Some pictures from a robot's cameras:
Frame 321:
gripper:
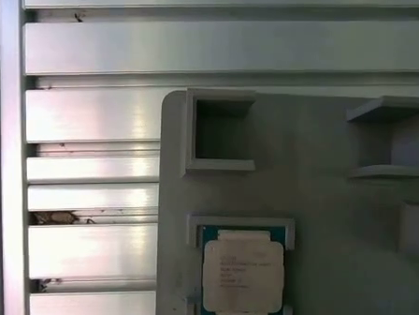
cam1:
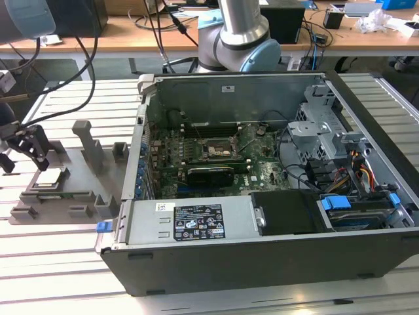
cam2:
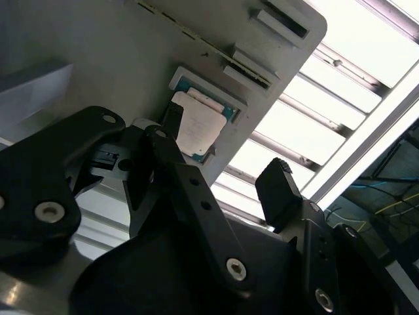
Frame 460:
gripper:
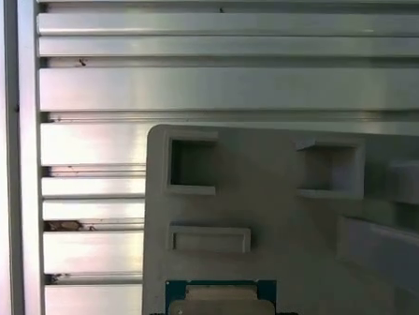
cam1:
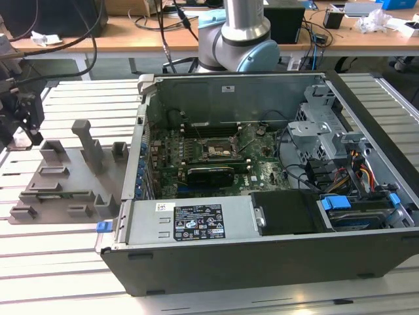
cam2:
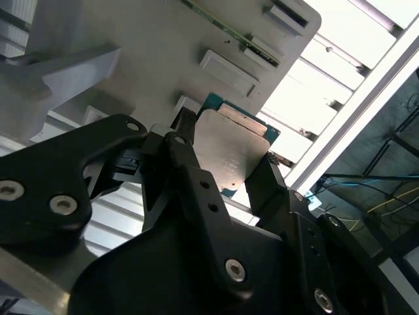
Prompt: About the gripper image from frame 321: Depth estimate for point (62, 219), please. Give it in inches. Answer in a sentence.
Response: Relative to the camera, point (62, 219) sits at a depth of 8.4 inches.

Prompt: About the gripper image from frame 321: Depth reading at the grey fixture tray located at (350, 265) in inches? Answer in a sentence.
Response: The camera's distance to the grey fixture tray located at (350, 265) comes out to 8.4 inches.

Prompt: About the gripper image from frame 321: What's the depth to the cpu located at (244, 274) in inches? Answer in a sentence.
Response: From the lens, the cpu located at (244, 274) is about 7.6 inches away.

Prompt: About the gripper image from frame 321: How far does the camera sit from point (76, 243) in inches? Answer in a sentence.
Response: Looking through the camera, point (76, 243) is about 8.3 inches away.

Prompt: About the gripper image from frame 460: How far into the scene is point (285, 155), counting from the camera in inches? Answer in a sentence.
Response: The depth of point (285, 155) is 10.7 inches.

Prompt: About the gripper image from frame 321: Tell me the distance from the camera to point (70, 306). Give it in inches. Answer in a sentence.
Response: The camera's distance to point (70, 306) comes out to 8.2 inches.

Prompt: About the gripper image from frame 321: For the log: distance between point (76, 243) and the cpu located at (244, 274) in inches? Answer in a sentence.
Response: The actual distance between point (76, 243) and the cpu located at (244, 274) is close to 3.9 inches.

